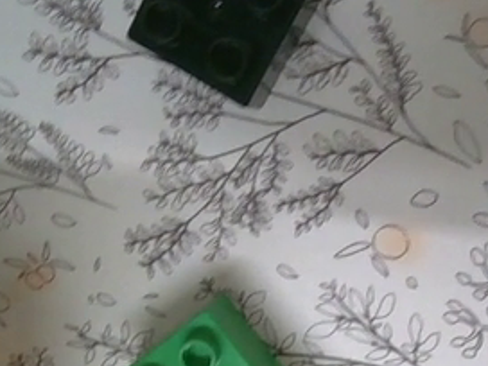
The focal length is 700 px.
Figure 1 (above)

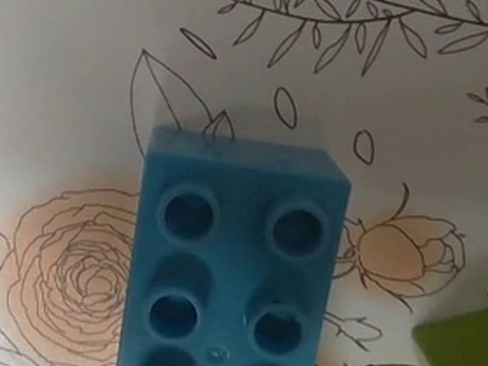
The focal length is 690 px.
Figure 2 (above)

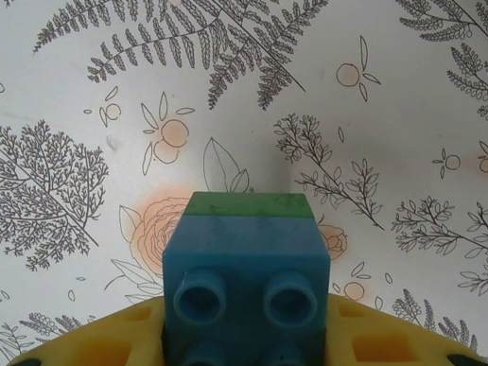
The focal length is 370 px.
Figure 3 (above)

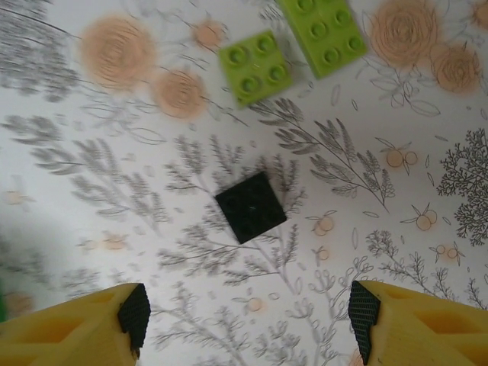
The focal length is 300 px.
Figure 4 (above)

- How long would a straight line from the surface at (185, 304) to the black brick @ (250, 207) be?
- 7.9 cm
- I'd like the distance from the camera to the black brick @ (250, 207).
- 16.5 cm
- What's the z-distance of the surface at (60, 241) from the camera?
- 17.8 cm
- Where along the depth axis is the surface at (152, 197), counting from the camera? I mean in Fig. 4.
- 18.0 cm
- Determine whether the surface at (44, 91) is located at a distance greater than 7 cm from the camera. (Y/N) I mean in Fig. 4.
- Y
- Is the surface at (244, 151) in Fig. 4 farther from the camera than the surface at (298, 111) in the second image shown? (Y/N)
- Y
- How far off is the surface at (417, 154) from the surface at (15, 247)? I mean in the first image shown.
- 11.0 cm
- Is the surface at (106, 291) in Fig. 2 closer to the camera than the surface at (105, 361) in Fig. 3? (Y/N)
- N
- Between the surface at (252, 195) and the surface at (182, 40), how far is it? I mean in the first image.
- 4.2 cm
